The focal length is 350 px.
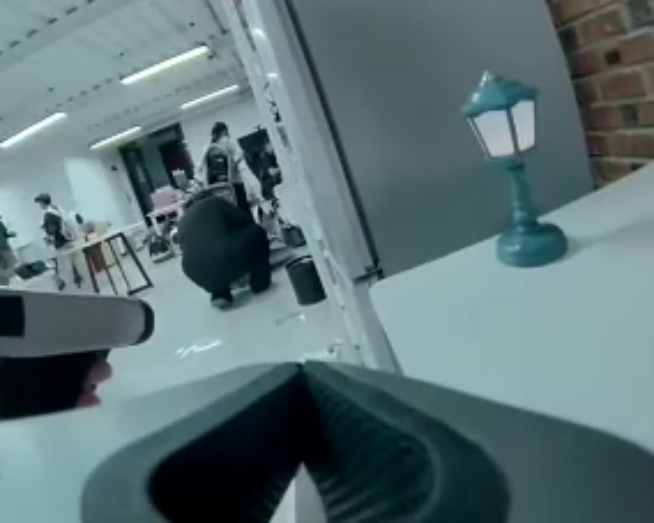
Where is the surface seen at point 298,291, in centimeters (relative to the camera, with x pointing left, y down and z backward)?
(17.3, 18.4, -213.6)

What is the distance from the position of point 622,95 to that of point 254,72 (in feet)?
3.071

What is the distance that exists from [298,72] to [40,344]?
48.1 cm

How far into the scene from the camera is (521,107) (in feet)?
0.884

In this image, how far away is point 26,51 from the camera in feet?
7.234

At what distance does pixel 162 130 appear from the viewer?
3162mm

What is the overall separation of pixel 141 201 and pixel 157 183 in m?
0.266

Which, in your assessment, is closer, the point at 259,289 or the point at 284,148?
the point at 284,148

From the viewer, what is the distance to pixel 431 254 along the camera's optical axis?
0.598m

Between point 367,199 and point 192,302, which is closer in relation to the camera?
point 367,199

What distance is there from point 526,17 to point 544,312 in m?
0.557

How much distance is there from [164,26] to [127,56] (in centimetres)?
50.6

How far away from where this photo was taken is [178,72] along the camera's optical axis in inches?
117.66

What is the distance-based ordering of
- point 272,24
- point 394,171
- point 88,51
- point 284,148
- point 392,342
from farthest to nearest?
point 88,51, point 284,148, point 394,171, point 272,24, point 392,342

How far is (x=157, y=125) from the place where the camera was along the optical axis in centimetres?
312.3

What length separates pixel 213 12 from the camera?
2.740m

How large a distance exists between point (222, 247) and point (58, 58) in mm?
2706

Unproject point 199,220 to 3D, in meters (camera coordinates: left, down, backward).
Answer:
(0.885, -0.271, -2.320)

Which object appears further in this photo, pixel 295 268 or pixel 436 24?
pixel 295 268

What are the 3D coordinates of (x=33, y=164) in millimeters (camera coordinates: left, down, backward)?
(3247, -945, -3024)

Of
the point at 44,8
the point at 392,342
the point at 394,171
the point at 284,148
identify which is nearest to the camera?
the point at 392,342

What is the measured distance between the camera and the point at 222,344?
2.028 meters

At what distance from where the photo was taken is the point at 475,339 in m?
0.270
